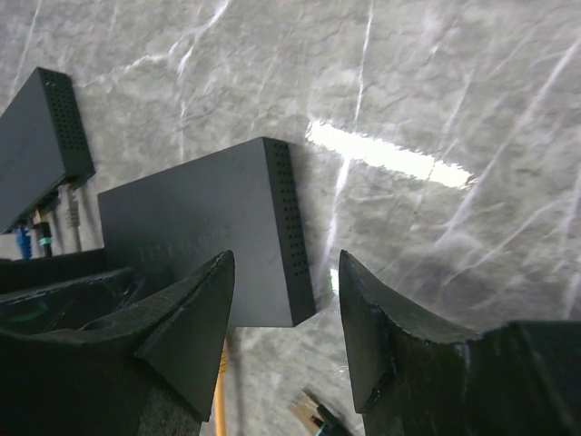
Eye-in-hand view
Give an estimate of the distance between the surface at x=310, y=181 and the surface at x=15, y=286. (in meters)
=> around 0.22 m
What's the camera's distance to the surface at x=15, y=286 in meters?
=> around 0.25 m
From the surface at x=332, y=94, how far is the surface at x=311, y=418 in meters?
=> around 0.18 m
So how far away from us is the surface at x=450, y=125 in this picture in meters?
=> around 0.16 m
